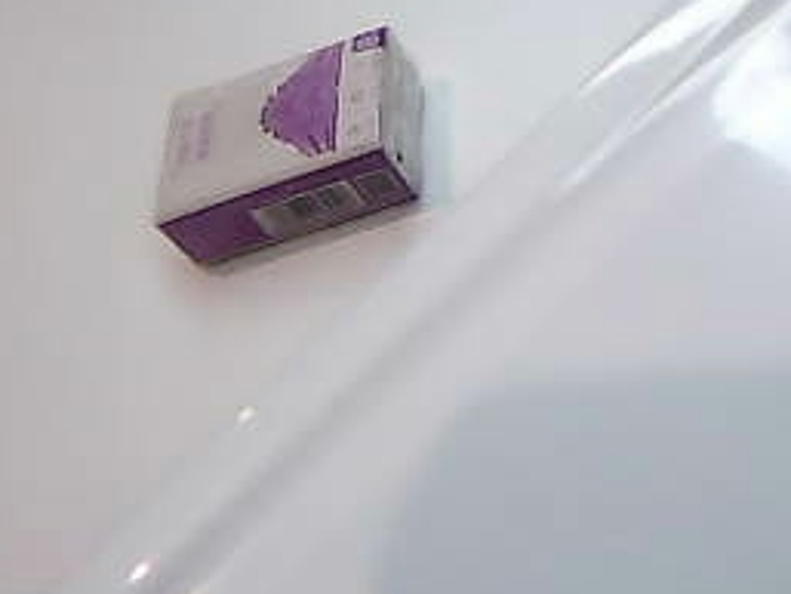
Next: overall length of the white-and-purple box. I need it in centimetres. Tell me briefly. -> 7.9 cm.
